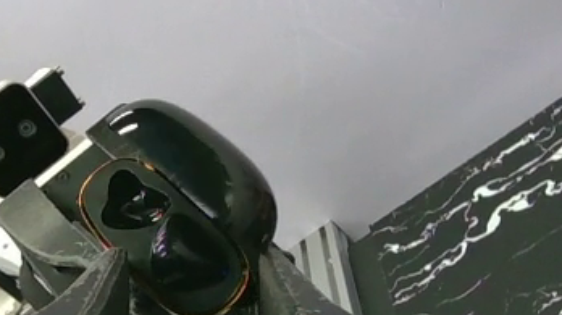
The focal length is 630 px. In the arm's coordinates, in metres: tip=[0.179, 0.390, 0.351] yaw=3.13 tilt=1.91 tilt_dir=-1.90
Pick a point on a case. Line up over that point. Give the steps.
Case: pixel (159, 210)
Going straight down, the gripper lands at: (190, 263)
Gap right in the image ≈ 0.002 m
Gap up in the image ≈ 0.006 m
Image right, in the arm's axes = (cos(yaw), sin(yaw)) = (cos(3.13), sin(3.13)) = (-1.000, 0.012)
Image up, in the arm's axes = (-sin(yaw), cos(yaw)) = (-0.012, -1.000)
Move = gap right * image right + gap up * image up = 0.002 * (-1.000, 0.012) + 0.006 * (-0.012, -1.000) = (-0.002, -0.006) m
New position = tip + move = (0.179, 0.390) + (-0.002, -0.006) = (0.177, 0.384) m
Distance to move = sqrt((-0.002)^2 + (-0.006)^2) = 0.006 m
Lined up before the move (within 0.02 m)? 0.006 < 0.02, so yes
